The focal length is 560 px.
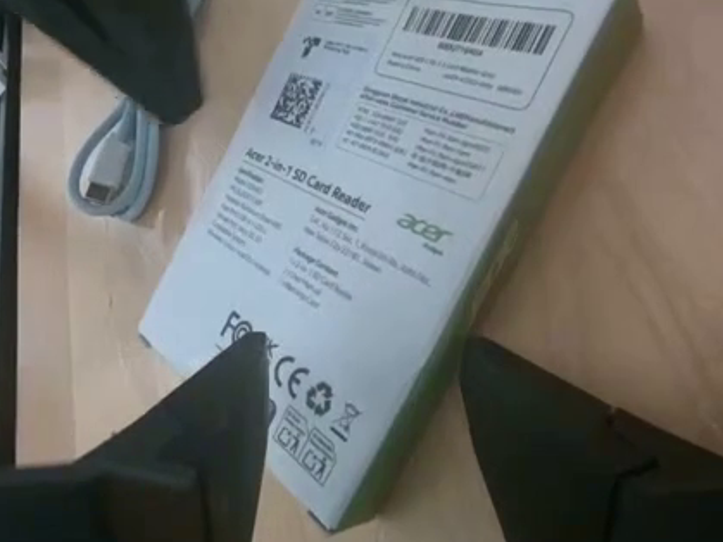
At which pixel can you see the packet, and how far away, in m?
(356,475), 0.109 m

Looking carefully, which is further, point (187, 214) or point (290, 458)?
point (187, 214)

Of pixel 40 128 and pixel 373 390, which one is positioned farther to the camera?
pixel 40 128

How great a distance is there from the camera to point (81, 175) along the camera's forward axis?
0.669ft

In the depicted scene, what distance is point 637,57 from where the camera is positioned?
0.111 metres

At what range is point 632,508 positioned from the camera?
0.202ft

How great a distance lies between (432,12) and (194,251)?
8.4cm

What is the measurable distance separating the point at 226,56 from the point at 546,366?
0.151 metres

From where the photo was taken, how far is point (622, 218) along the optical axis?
10.6 cm

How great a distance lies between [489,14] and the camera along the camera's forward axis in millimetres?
114

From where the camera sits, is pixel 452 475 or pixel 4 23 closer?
pixel 452 475

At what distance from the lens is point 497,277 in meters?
0.113

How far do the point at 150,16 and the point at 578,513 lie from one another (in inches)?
5.17

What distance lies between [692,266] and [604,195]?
0.020 metres

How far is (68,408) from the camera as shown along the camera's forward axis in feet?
0.668

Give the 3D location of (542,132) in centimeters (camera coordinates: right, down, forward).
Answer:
(3.3, -2.5, 10.4)

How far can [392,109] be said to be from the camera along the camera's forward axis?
0.123m

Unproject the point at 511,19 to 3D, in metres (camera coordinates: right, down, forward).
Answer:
(0.029, -0.049, 0.111)
